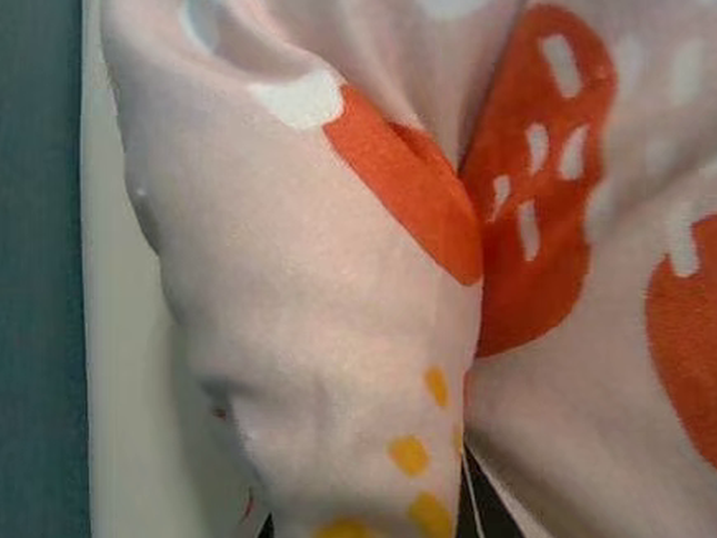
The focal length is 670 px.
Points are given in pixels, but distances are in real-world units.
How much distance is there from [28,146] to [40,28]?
0.343ft

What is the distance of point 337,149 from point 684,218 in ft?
0.145

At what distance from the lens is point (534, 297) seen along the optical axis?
96 mm

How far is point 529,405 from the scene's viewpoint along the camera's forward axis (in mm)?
92

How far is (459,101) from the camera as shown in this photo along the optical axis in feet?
0.305

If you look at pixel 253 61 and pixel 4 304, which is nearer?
pixel 253 61

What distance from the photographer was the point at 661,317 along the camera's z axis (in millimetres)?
84

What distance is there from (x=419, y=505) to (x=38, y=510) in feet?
0.696

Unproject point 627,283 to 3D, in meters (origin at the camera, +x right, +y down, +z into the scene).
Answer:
(0.034, 0.002, 0.087)

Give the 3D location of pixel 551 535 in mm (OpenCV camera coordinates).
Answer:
(25, 35, 88)

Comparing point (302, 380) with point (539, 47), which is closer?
point (302, 380)

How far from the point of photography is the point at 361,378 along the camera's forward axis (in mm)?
64

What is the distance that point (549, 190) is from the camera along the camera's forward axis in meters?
0.099

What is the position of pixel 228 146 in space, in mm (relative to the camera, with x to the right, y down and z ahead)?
(-14, -13, 74)

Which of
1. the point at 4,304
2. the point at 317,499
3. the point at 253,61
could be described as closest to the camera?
the point at 317,499

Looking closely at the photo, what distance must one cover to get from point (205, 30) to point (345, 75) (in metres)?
0.018

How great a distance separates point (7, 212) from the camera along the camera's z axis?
286 mm

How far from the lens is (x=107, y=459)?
0.246m

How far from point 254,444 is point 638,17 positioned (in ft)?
0.229

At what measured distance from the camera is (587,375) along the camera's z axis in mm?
89

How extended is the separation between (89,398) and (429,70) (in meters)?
0.227

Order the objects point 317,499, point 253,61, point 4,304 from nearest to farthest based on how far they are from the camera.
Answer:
1. point 317,499
2. point 253,61
3. point 4,304

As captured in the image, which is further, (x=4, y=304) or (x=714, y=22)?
(x=4, y=304)
